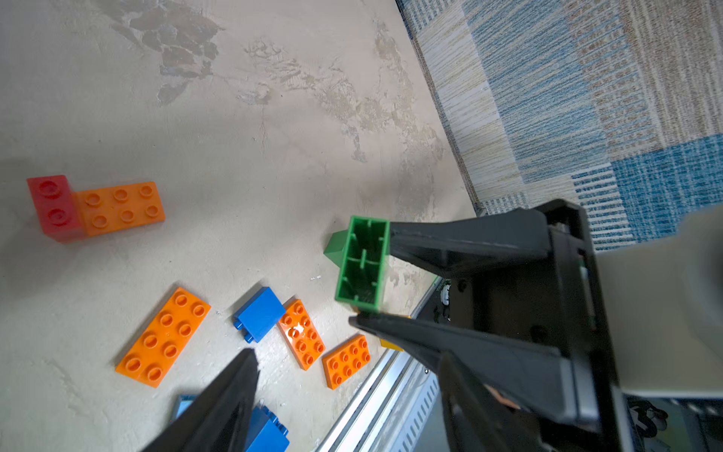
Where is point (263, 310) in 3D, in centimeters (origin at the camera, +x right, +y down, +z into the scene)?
(-8.2, 8.2, 24.2)

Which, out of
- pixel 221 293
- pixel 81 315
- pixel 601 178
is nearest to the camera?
pixel 81 315

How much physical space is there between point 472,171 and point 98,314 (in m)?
0.703

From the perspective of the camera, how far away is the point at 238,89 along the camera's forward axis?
0.935 ft

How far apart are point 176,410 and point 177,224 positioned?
0.138 meters

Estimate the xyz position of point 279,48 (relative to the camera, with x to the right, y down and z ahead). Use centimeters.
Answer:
(-9.1, -21.0, 33.2)

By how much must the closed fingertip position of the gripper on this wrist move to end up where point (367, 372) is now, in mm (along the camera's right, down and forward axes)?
(23, 134, 229)

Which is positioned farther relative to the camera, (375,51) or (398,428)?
(375,51)

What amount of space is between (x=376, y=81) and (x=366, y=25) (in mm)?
108

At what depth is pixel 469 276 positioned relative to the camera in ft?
0.493

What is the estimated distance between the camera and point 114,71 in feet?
0.709

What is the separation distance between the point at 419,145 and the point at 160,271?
458 millimetres

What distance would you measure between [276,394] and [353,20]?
536mm

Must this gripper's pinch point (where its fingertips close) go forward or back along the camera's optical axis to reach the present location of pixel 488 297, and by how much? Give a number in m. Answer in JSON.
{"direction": "forward", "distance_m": 0.045}

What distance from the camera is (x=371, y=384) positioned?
0.325m

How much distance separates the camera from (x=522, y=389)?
89 mm

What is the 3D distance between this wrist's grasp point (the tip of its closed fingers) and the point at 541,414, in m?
0.069

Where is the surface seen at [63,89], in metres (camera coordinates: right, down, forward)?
(-0.221, -0.094, 0.194)

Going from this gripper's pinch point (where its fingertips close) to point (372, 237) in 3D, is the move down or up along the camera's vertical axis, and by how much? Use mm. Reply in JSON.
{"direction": "up", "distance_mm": 43}

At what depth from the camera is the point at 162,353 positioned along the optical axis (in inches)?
7.59

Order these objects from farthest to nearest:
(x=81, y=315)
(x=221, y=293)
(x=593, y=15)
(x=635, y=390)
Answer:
1. (x=593, y=15)
2. (x=221, y=293)
3. (x=81, y=315)
4. (x=635, y=390)

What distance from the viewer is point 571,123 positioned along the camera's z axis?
19.51 inches

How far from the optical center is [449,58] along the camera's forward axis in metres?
0.592

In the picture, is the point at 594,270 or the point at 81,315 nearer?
the point at 594,270

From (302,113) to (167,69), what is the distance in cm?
14.6

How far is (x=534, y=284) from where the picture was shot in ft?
0.375
